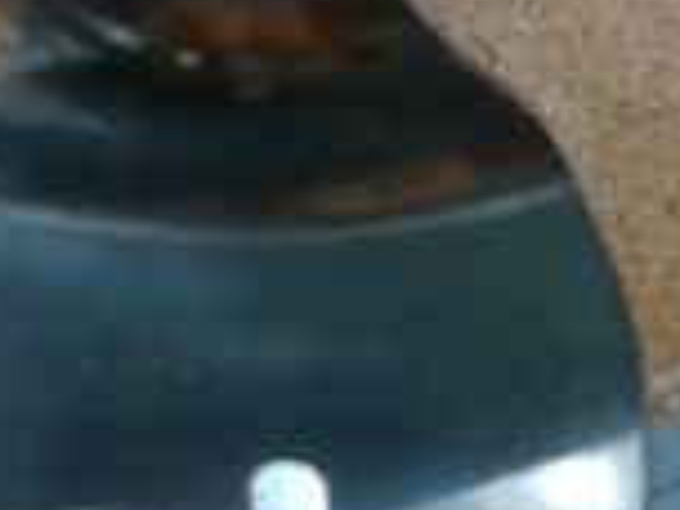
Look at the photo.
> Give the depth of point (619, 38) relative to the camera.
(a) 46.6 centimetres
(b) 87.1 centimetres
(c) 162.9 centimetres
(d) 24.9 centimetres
d
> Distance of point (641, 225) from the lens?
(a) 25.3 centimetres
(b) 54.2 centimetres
a
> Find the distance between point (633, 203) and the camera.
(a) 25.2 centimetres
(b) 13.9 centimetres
a
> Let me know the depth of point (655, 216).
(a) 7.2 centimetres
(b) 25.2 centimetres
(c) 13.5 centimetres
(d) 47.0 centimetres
b
